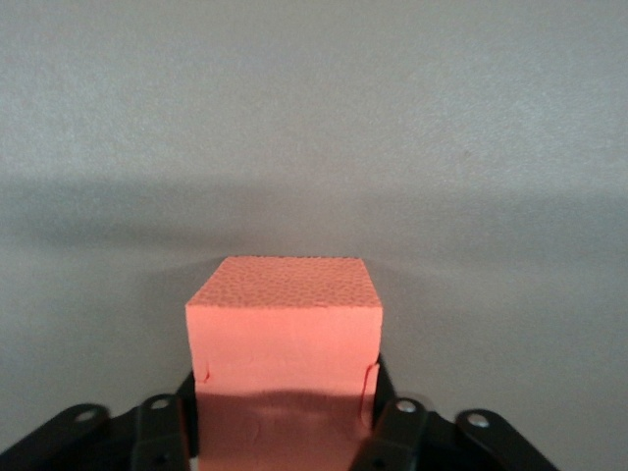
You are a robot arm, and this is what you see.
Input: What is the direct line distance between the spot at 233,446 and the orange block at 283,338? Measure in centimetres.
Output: Approx. 4.4 cm
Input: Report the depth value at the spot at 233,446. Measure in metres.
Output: Approx. 0.126 m
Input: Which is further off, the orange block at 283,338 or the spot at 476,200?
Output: The spot at 476,200
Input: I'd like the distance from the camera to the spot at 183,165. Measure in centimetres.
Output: Approx. 15.8 cm
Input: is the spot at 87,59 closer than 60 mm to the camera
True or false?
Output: False
